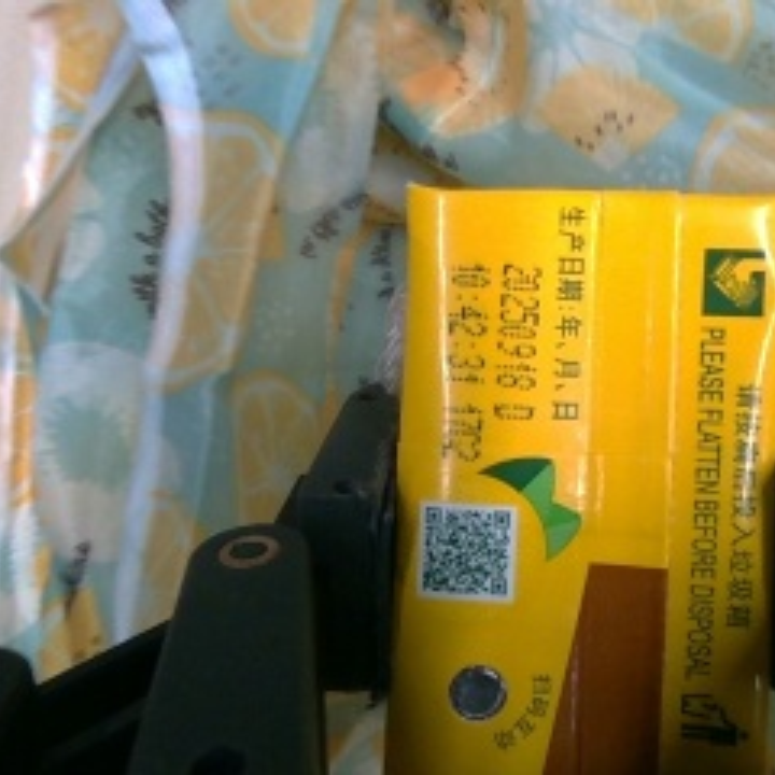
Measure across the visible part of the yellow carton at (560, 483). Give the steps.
True size ≈ 4.1 cm
Opposite edges: (402, 477), (770, 493)
Size in the image = √((770 - 402)² + (493 - 477)²) = 368 px
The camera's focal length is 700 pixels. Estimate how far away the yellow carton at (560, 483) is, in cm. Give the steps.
Depth = focal length · true size / size in the image = 700 · 4.1 / 368 = 7.8 cm
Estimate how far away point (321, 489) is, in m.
0.07
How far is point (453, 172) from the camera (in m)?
0.17
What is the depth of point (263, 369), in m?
0.15
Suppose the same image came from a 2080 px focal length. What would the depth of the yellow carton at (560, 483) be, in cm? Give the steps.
Depth = focal length · true size / size in the image = 2080 · 4.1 / 368 = 23.2 cm
